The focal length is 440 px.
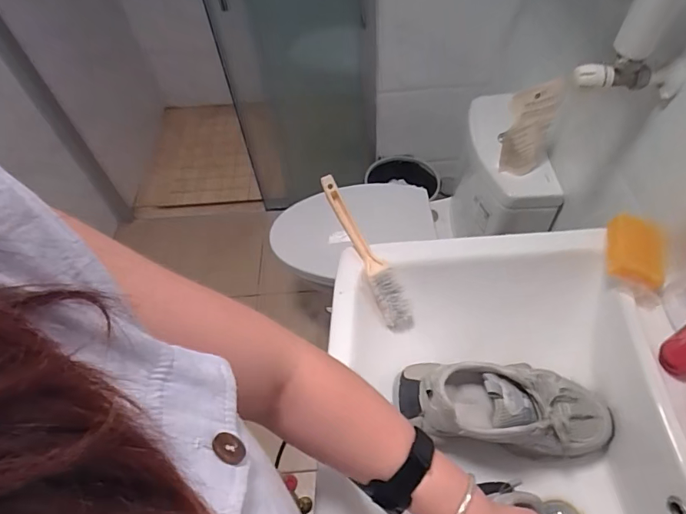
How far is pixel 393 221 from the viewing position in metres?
1.32

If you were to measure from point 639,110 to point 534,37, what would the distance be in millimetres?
623

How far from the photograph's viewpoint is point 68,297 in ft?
0.59

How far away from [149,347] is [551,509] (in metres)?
0.57

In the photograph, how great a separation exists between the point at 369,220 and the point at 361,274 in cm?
75.6

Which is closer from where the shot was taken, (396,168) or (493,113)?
(493,113)

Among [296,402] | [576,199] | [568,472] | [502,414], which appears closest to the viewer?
[296,402]

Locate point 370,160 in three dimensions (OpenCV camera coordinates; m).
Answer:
(0.104, -0.350, 1.587)

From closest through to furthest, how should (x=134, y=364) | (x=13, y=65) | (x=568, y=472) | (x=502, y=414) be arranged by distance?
(x=134, y=364) < (x=502, y=414) < (x=568, y=472) < (x=13, y=65)

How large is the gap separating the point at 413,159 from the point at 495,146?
1.520ft

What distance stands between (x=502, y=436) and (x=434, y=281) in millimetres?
223

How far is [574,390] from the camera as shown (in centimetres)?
54.0

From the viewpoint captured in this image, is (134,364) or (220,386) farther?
(220,386)

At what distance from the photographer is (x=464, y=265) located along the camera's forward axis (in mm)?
611

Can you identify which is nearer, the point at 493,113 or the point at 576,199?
the point at 576,199

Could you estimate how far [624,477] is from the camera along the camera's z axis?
20.33 inches

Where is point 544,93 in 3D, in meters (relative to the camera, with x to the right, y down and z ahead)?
(0.384, -0.312, 0.812)

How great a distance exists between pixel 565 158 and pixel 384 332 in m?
0.53

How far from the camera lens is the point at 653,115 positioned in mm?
617

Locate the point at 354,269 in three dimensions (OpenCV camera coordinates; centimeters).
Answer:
(1.7, 1.7, 59.5)

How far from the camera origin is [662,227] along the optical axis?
57.4cm

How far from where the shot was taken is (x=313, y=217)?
127.6 centimetres

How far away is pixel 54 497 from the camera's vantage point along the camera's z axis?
5.21 inches
